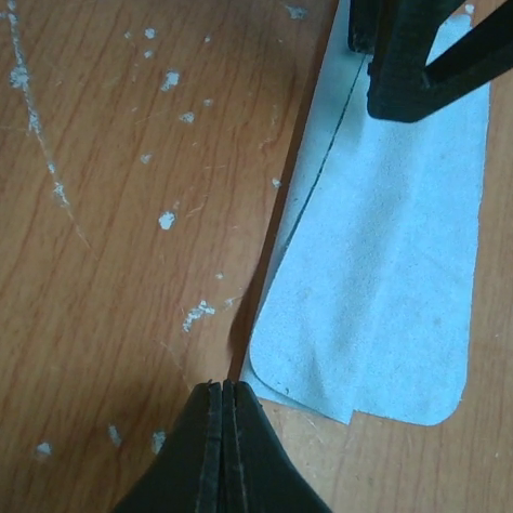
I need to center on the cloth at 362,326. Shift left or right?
right
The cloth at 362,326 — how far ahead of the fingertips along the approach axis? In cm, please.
2.6
